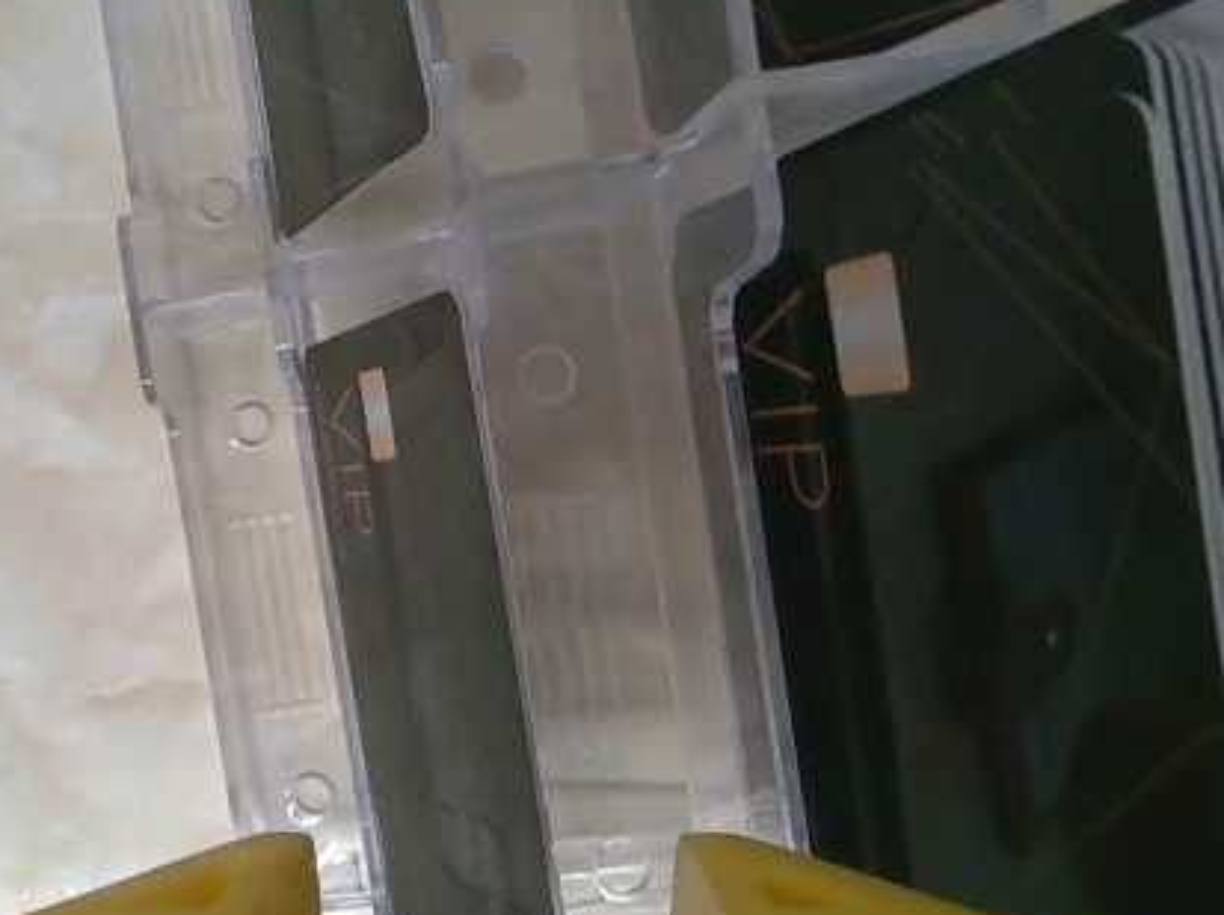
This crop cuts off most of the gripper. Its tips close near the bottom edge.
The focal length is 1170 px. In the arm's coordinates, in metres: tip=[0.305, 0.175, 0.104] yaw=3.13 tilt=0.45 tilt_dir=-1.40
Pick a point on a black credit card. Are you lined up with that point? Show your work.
Black credit card: pixel (446, 738)
Where the gripper would land: (518, 788)
Offset right in the image: about -0.009 m
Offset up in the image: about 0.002 m
Image right, in the arm's axes = (cos(yaw), sin(yaw)) = (cos(3.13), sin(3.13)) = (-1.000, 0.012)
Image up, in the arm's axes = (-sin(yaw), cos(yaw)) = (-0.012, -1.000)
Move = offset right * image right + offset up * image up = -0.009 * (-1.000, 0.012) + 0.002 * (-0.012, -1.000) = (0.009, -0.002) m
New position = tip + move = (0.305, 0.175) + (0.009, -0.002) = (0.314, 0.173) m
Distance to move = sqrt(0.009^2 + (-0.002)^2) = 0.009 m
Lined up (within 0.02 m)? 0.009 < 0.02, so yes
